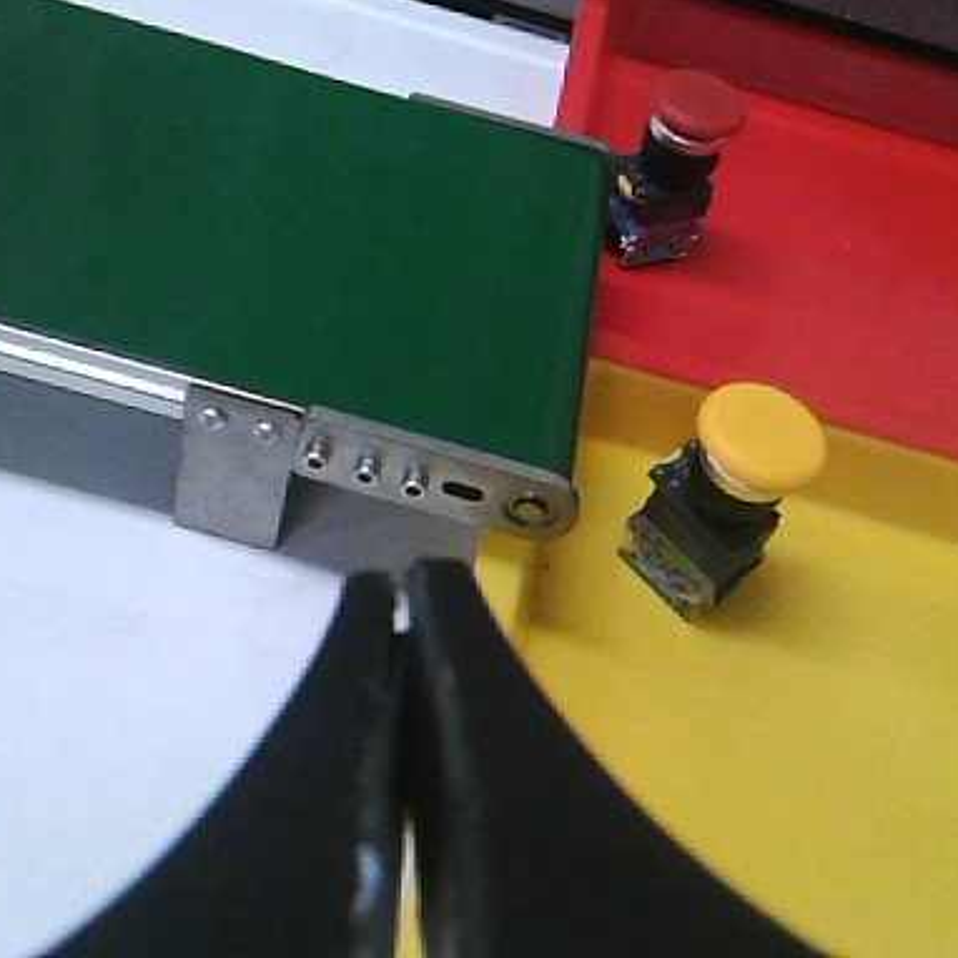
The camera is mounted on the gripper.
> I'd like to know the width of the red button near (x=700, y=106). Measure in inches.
roughly 1.4 in
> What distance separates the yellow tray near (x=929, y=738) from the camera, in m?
roughly 0.386 m
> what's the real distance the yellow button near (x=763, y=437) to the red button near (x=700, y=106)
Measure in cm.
roughly 15.7 cm
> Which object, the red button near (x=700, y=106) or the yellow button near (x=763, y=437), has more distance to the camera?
the red button
